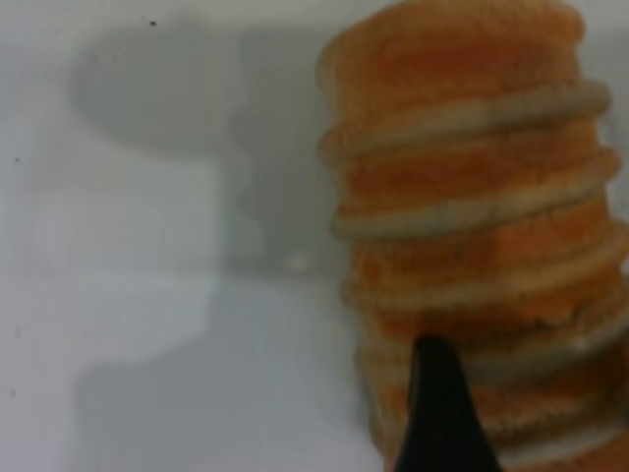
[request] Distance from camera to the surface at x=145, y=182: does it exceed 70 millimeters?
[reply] Yes
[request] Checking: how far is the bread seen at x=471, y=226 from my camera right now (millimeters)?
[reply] 116 millimeters, roughly.
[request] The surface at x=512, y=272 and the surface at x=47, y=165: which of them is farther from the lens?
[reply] It would be the surface at x=47, y=165.
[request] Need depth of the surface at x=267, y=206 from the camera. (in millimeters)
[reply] It's roughly 149 millimeters from the lens.
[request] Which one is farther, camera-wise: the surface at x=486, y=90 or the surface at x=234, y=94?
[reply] The surface at x=234, y=94 lies farther out.
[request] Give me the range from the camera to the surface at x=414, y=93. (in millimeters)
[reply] Maybe 121 millimeters.
